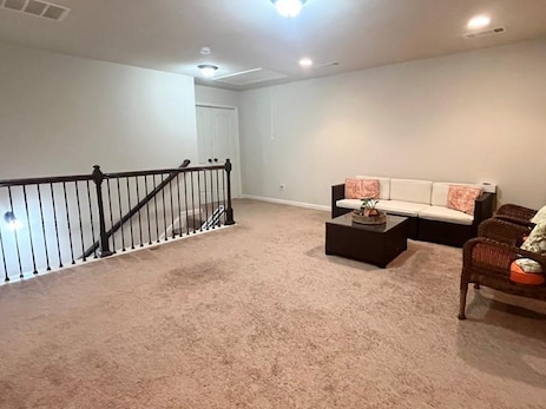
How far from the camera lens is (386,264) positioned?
3.34 meters

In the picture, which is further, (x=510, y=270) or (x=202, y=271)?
(x=202, y=271)

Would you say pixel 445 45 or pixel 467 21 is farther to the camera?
pixel 445 45

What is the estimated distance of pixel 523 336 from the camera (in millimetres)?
2079

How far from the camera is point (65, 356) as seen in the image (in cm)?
224

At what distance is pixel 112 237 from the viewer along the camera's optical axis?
5.62 metres

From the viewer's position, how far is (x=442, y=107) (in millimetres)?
4508

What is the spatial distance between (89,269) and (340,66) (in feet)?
14.8

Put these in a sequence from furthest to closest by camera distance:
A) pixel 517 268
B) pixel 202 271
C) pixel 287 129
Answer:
pixel 287 129
pixel 202 271
pixel 517 268

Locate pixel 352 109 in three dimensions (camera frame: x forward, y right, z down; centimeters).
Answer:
(561, 146, -176)

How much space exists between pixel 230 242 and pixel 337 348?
2.60 meters

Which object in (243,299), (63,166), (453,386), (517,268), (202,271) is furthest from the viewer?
(63,166)

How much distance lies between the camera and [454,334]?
2.16m

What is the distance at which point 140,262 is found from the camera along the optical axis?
3839mm

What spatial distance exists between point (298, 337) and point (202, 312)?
0.85 metres

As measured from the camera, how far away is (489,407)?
1562 millimetres

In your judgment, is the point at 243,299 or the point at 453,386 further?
the point at 243,299

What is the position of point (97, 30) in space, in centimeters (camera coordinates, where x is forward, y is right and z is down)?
(373, -194, -197)

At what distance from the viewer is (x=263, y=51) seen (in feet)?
14.1

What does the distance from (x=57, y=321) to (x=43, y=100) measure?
3.43 meters

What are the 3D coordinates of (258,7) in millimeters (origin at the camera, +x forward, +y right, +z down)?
(2938, -120, -1856)

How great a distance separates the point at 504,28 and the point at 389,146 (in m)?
2.29

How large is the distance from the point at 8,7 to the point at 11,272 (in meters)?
3.31
